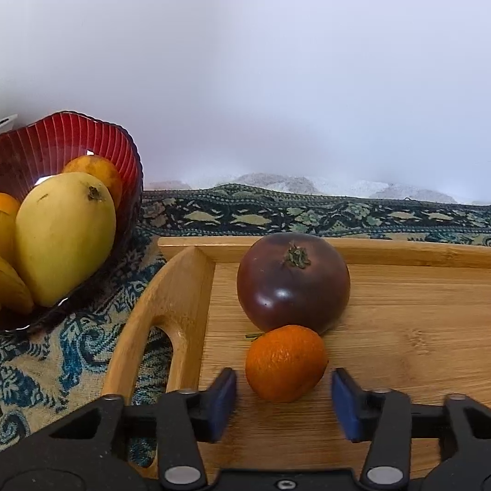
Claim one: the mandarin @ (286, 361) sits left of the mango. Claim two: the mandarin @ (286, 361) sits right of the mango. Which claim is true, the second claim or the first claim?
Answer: the second claim
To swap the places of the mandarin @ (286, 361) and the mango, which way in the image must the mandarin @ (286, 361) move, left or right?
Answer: left
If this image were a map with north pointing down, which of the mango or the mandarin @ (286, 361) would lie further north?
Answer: the mandarin
